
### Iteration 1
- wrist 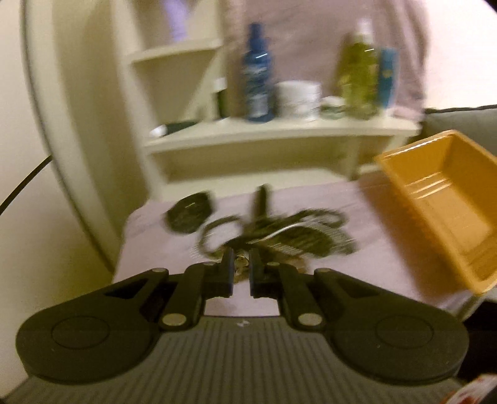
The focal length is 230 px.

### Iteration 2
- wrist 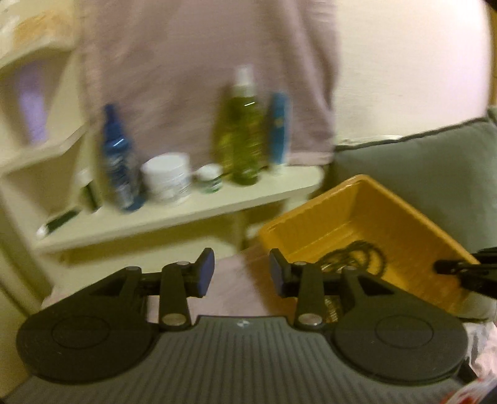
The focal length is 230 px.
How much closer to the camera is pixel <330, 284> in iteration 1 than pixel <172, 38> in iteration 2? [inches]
6.7 inches.
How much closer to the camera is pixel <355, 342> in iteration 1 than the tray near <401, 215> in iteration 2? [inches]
9.2 inches.
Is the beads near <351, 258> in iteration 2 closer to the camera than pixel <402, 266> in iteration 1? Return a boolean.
False
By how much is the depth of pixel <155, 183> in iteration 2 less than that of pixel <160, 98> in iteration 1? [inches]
2.0 inches.
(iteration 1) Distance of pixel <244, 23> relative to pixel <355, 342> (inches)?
Around 15.0 inches.
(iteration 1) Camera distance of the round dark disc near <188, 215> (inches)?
Around 11.1 inches.
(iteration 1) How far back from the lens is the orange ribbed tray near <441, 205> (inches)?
Around 10.7 inches.
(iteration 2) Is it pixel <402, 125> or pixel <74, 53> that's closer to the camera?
Pixel <74, 53>.
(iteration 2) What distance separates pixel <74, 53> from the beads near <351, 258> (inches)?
Around 20.0 inches.
